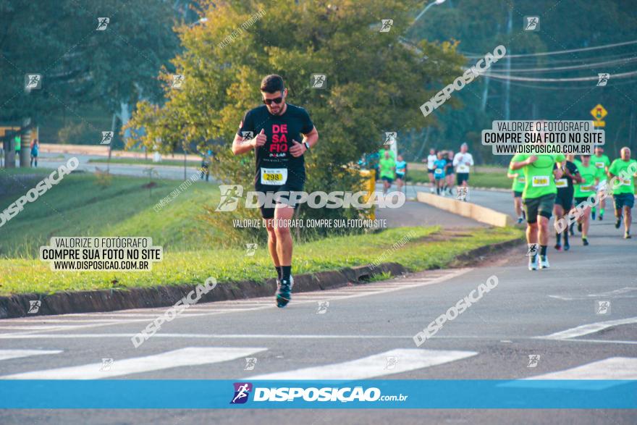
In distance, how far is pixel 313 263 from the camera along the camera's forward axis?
15492 mm

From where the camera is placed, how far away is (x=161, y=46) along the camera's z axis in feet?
165

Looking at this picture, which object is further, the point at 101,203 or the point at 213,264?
the point at 101,203

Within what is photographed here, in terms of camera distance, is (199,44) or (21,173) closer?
(199,44)

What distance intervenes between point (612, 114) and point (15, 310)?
69206 millimetres

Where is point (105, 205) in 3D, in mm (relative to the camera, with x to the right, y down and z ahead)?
(-8345, -255, 42156)

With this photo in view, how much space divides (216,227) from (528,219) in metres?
11.7

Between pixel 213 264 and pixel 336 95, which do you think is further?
pixel 336 95

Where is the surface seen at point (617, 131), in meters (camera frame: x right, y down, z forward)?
(21.06, -5.72, 75.94)

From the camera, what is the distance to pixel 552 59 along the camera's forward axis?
252ft

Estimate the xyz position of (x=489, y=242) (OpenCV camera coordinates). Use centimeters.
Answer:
(343, 59, 2155)

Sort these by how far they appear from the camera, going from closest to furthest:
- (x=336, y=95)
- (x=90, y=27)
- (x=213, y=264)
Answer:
(x=213, y=264) → (x=336, y=95) → (x=90, y=27)

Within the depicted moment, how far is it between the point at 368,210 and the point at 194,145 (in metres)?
5.74

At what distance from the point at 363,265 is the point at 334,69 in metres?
10.6

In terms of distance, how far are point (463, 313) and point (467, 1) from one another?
70273 millimetres

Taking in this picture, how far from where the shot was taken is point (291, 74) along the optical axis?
25.4 metres

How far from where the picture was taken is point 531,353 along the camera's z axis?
8070mm

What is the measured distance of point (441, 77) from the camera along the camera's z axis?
27.8 m

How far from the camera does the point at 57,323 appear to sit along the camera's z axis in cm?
1021

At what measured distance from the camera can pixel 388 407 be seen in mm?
6176

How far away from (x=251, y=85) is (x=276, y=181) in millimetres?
14133

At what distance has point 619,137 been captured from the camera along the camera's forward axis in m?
75.9

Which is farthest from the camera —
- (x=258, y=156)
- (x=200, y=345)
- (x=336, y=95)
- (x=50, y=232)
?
(x=50, y=232)
